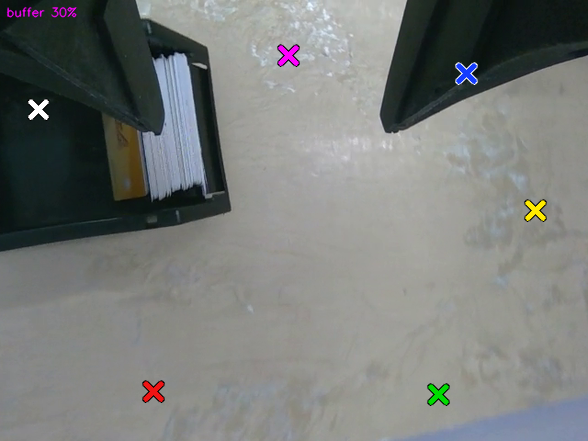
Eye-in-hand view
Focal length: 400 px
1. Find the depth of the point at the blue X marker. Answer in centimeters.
8.7 centimetres
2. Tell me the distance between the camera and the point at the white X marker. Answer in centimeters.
27.0 centimetres
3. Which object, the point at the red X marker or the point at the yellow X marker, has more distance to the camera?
the point at the yellow X marker
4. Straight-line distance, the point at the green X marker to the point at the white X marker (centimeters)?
42.2 centimetres
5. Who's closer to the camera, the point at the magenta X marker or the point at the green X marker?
the point at the magenta X marker
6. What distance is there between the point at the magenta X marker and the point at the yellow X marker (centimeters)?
29.6 centimetres
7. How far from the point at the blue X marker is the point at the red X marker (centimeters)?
31.0 centimetres
